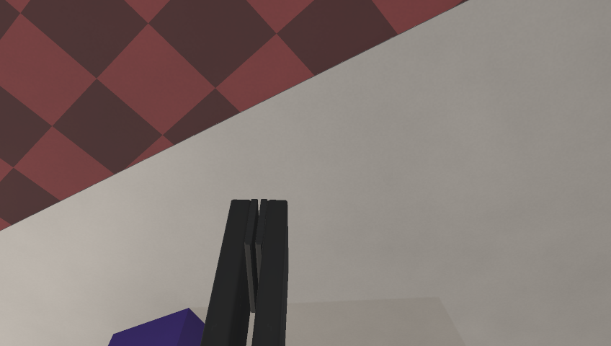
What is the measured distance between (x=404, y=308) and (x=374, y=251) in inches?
1.49

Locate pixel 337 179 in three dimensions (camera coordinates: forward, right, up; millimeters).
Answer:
(169, 12, -2)

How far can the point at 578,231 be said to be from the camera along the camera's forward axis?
17.7 centimetres

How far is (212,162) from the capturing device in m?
0.168

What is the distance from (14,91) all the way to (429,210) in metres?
0.152

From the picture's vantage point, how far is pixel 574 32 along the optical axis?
0.135m

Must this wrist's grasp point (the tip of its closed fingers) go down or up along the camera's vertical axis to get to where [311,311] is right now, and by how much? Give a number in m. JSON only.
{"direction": "down", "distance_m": 0.048}

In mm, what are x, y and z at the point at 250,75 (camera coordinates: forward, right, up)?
(149, -18, 31)

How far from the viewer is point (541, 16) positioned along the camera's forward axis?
5.25 inches

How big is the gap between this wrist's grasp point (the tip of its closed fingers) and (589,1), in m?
0.112

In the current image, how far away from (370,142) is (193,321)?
4.77 inches

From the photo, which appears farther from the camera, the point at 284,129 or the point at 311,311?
the point at 311,311

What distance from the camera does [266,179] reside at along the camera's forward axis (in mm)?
171

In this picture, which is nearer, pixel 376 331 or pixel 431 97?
pixel 431 97

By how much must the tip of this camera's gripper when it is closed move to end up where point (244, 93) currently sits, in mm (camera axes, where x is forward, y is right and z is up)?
(42, -10, 41)

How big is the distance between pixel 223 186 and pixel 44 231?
0.267 feet

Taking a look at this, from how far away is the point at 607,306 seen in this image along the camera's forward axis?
20.0 centimetres

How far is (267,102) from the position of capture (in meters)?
0.153

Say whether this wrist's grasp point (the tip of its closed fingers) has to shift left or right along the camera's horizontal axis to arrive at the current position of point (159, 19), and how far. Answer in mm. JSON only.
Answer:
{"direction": "left", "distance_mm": 34}

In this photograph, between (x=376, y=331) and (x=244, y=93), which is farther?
(x=376, y=331)

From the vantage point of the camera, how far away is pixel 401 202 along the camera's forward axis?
17.4 centimetres

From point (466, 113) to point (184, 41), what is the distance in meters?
0.093

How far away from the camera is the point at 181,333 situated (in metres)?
0.204

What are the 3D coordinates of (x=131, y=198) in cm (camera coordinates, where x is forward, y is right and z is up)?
(17.9, -6.7, -1.0)
